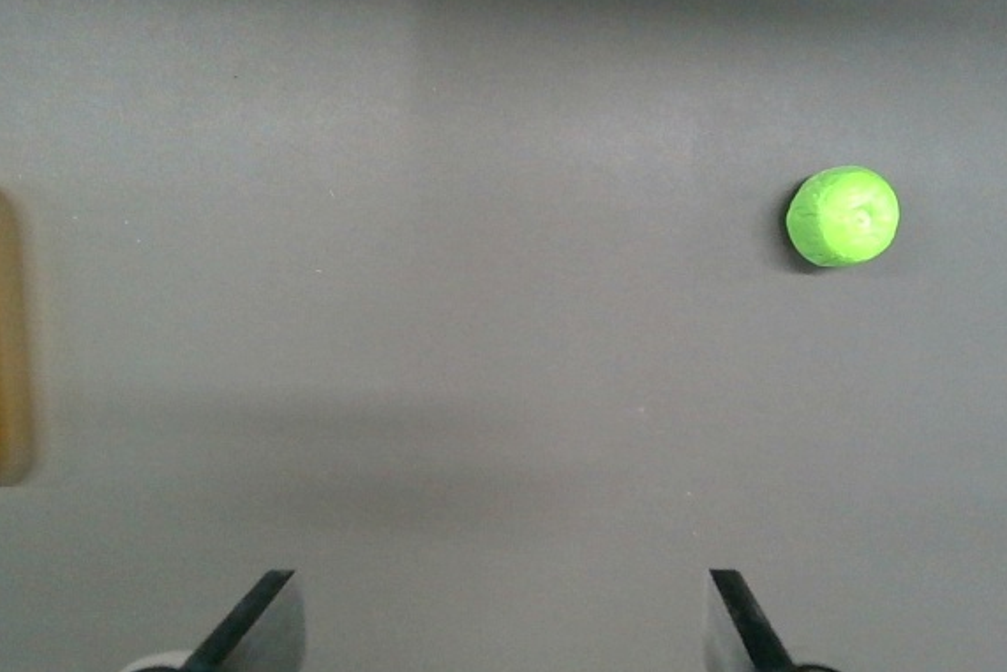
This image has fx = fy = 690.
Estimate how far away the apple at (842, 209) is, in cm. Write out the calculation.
Actual span ≈ 7.1 cm
Endpoints: (842, 166), (842, 267)
Span in pixels = 267 − 166 = 101 px
Distance from the camera = focal length × actual span ÷ span in pixels = 690 × 7.1 ÷ 101 = 48.5 cm
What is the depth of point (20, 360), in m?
0.571
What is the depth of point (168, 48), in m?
0.526
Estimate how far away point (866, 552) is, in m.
0.591
